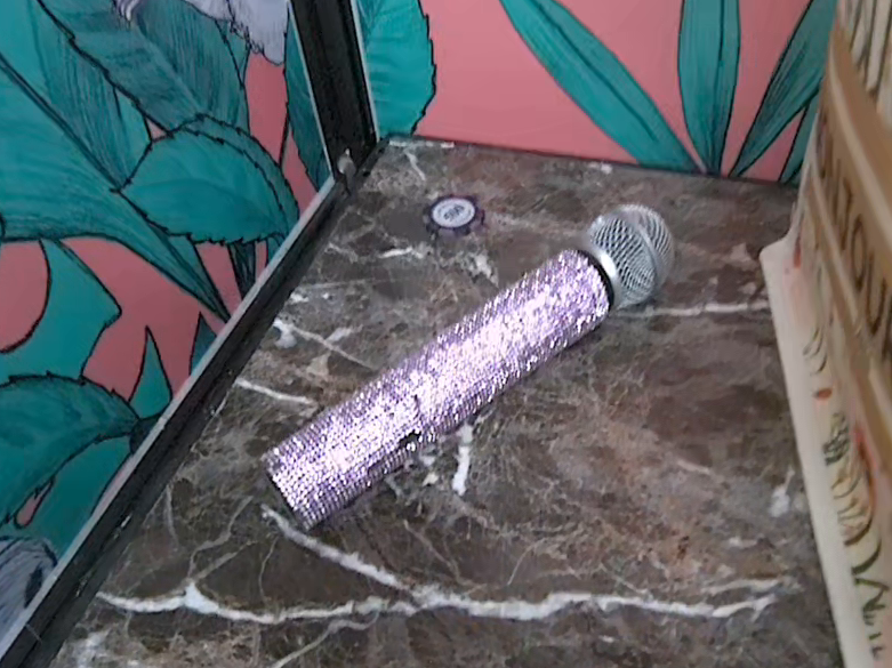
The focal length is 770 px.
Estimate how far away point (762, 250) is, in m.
0.46
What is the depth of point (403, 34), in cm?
53.8
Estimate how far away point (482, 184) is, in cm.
51.1
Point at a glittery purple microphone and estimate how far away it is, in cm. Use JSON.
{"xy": [431, 392], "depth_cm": 35.3}
